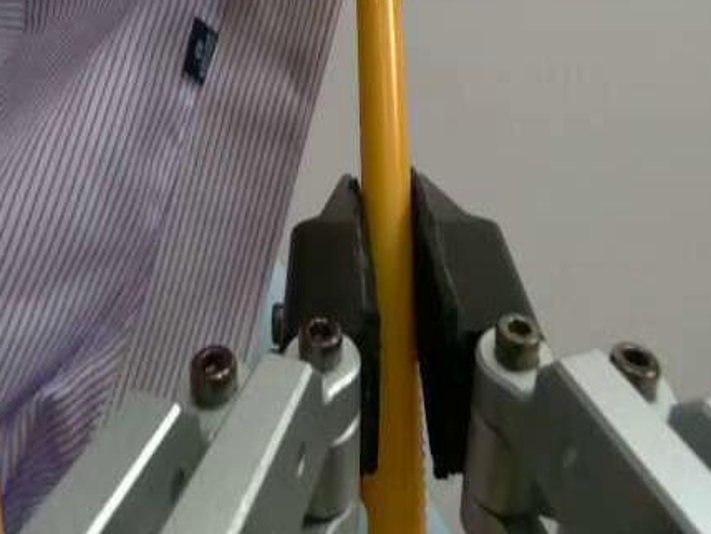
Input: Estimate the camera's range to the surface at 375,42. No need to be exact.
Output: 5in
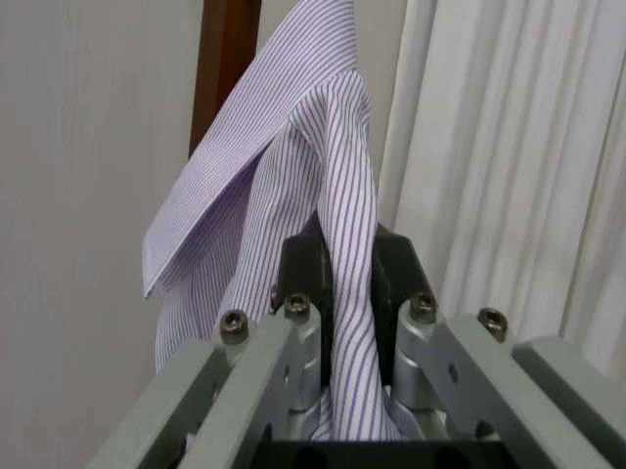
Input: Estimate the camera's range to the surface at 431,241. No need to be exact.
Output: 21in
